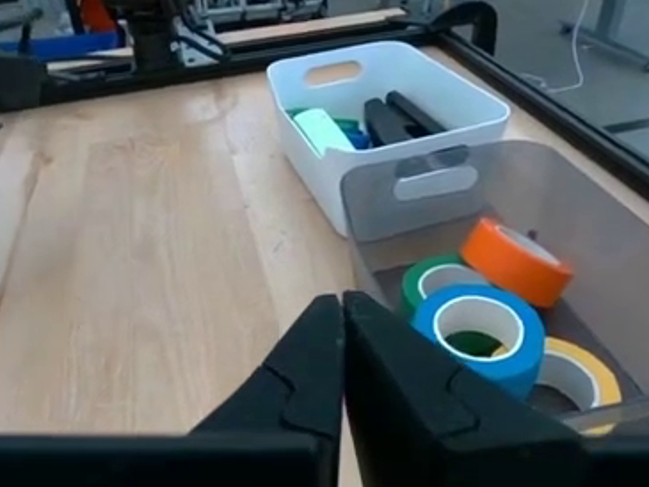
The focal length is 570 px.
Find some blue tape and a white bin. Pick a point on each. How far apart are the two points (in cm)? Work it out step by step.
Blue tape: pixel (466, 308), depth ≈ 29.4 cm
White bin: pixel (395, 68), depth ≈ 55.3 cm
Offset across the image ≈ 19.1 cm
Depth offset = 55.3 - 29.4 = 25.9 cm
Straight-line distance = √(offset across the image² + depth offset²) = √(19.1² + 25.9²) = 32.2 cm
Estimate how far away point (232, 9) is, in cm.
240.8
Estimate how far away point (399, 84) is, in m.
0.55
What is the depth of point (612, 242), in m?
0.31
